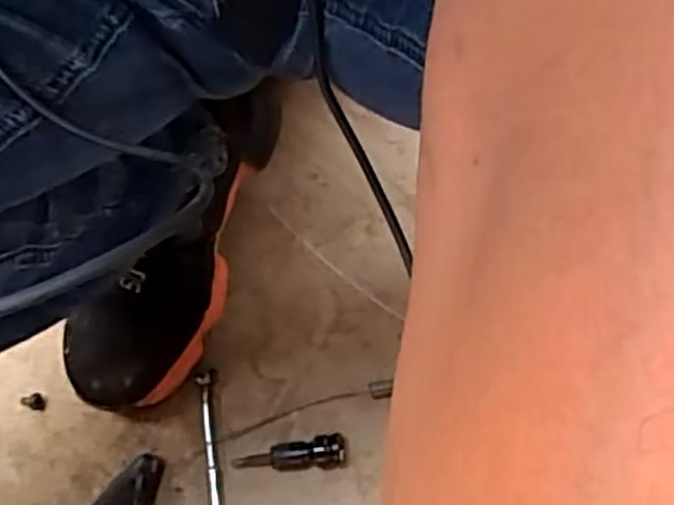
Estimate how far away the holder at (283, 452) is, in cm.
54.7
